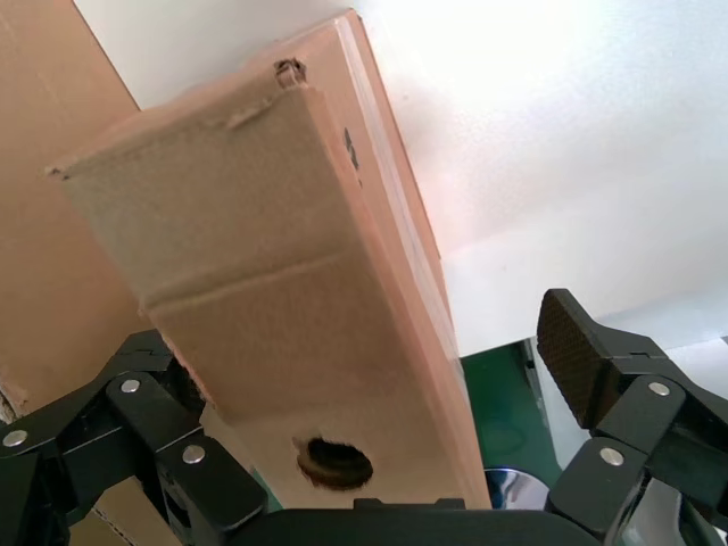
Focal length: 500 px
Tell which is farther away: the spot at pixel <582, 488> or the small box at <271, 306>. the small box at <271, 306>
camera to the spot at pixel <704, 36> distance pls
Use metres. 0.255 metres
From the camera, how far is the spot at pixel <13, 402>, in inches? 6.9 inches
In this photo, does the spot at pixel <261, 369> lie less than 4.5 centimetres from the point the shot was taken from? no
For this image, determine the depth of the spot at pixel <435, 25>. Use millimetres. 254 millimetres
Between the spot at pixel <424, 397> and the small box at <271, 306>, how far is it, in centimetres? 4.0 centimetres
